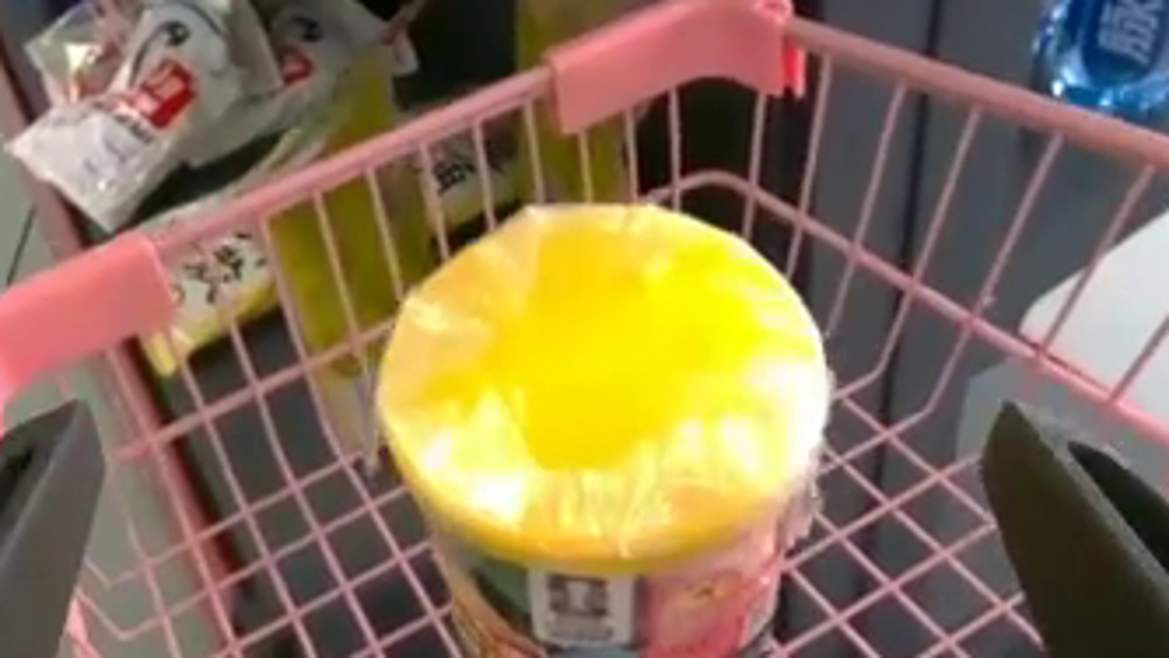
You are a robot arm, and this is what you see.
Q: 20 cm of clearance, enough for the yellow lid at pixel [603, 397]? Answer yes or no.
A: yes
